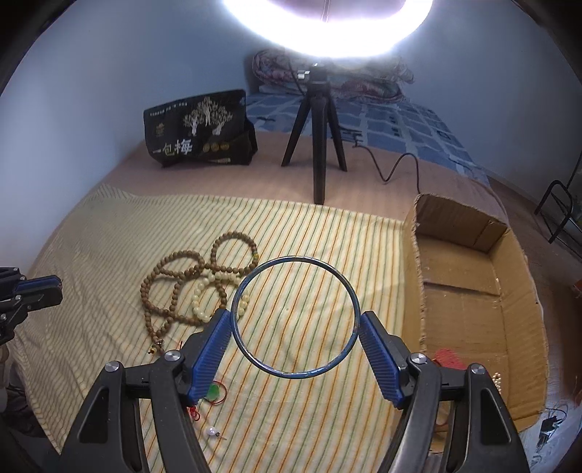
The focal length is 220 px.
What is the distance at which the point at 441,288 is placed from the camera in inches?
8.43

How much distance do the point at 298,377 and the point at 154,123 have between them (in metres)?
0.496

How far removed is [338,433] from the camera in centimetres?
13.7

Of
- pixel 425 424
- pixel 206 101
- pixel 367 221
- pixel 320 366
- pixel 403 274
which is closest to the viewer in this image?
pixel 425 424

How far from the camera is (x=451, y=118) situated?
40.93 inches

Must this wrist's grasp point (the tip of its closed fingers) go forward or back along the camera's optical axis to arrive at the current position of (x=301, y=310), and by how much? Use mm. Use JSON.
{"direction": "forward", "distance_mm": 82}

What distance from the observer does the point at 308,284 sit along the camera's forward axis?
229mm

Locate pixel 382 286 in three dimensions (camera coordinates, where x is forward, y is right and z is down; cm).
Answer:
(22.5, 9.6, 3.6)

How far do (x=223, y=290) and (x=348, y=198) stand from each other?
0.226m

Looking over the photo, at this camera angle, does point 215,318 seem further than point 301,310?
No

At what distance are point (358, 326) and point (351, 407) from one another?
99 mm

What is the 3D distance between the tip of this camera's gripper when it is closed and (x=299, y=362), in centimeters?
7.7

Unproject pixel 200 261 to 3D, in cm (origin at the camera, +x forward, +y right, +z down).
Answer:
(24.4, -10.7, 1.0)

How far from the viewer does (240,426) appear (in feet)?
0.465

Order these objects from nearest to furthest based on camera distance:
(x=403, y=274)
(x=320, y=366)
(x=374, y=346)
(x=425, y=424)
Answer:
(x=425, y=424)
(x=374, y=346)
(x=320, y=366)
(x=403, y=274)

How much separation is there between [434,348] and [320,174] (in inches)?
10.43

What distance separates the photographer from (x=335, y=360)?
10.6 centimetres

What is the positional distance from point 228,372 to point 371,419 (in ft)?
0.433

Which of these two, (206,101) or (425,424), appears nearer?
(425,424)

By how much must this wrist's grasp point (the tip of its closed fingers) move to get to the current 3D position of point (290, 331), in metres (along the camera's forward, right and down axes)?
(0.068, -0.004, 0.036)

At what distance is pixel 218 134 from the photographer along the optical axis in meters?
0.347

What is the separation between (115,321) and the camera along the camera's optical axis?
0.193m

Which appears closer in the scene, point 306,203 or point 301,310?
point 301,310

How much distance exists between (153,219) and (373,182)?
14.49 inches

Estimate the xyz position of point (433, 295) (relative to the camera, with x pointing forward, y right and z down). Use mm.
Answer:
(210, 156, 48)

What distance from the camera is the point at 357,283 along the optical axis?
22.8 cm

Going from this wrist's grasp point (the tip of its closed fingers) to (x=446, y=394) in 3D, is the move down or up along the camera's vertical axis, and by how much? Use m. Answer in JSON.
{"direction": "down", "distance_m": 0.017}
